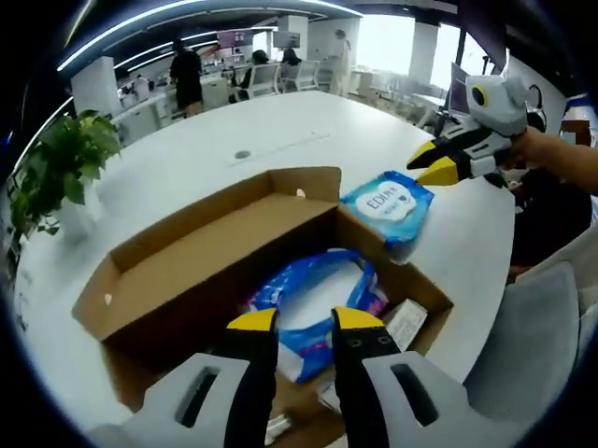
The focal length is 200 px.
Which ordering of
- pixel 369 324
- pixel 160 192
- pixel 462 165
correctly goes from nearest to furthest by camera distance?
pixel 369 324 → pixel 462 165 → pixel 160 192

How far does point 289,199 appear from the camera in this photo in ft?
0.852

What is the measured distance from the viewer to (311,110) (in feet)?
2.252

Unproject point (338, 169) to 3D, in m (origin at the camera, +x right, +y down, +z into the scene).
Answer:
(0.034, -0.055, 0.198)

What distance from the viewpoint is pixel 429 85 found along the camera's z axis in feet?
9.422

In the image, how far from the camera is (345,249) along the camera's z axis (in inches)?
8.17

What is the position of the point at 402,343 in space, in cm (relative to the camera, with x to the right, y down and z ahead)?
(7.9, 9.9, 12.6)

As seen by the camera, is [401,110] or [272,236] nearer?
[272,236]

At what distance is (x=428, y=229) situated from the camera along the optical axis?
0.966 ft

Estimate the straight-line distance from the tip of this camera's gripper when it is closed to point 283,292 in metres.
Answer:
0.052

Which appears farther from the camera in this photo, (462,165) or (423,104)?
(423,104)

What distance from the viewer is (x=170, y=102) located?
6.031ft

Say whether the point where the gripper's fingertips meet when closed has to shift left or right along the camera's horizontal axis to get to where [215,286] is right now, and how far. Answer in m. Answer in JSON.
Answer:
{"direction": "left", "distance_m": 0.073}

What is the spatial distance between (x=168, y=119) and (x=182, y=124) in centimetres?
229.6

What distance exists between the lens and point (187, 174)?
38.7 cm

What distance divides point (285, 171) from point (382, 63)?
5.174 m

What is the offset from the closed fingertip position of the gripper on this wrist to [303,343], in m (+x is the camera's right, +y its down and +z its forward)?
(0.000, 0.052, 0.021)

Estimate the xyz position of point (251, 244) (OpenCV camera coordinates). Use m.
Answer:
(-0.048, 0.019, 0.169)

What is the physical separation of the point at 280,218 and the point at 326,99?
884mm

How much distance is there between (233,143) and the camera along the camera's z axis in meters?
0.483

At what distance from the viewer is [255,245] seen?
0.164 meters

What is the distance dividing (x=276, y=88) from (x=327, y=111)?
2273mm

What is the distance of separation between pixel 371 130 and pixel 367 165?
24.7 cm

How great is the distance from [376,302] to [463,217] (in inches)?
12.10

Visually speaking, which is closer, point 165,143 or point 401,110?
point 165,143

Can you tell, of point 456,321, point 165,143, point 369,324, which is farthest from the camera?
point 165,143

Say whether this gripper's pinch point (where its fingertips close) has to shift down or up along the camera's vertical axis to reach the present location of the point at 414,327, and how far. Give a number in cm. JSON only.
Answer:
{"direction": "down", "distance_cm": 3.9}
